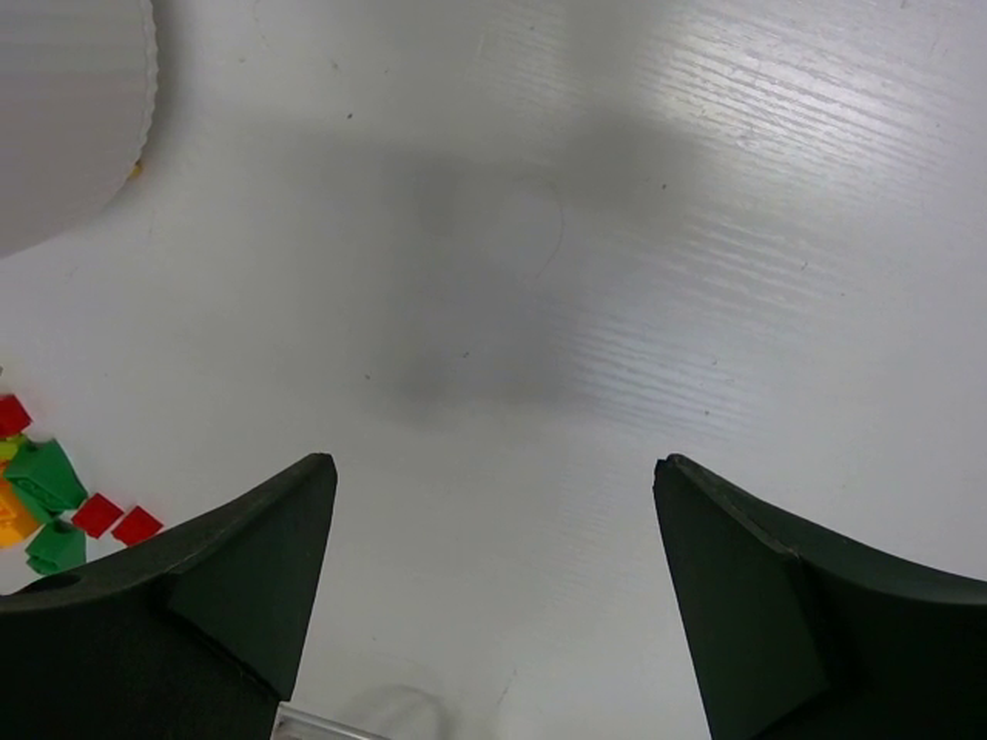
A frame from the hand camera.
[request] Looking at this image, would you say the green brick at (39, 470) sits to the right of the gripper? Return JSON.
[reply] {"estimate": false}
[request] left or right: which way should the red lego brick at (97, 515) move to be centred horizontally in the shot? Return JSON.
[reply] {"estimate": "right"}
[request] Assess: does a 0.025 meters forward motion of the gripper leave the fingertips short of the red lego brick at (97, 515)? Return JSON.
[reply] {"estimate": true}
